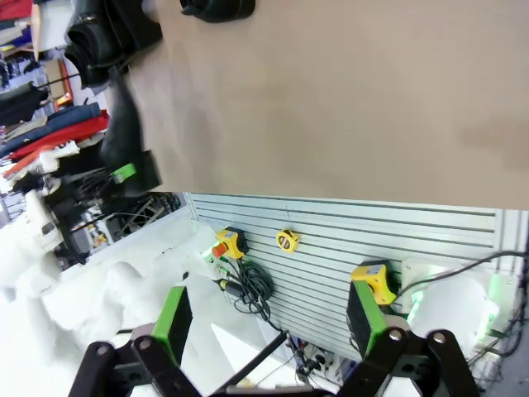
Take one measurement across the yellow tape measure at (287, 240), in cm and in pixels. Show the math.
True span ≈ 5.9 cm
Edges: (277, 234), (296, 246)
Span in pixels = √((296 − 277)² + (246 − 234)²) = 22 px
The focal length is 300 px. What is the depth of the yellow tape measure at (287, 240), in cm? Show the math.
Depth = focal length × true span ÷ span in pixels = 300 × 5.9 ÷ 22 = 80.5 cm
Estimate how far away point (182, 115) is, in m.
0.631
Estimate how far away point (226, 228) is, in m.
0.972
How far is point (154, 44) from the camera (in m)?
0.586
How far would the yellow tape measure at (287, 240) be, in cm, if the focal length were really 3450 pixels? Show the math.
Depth = focal length × true span ÷ span in pixels = 3450 × 5.9 ÷ 22 = 925.2 cm
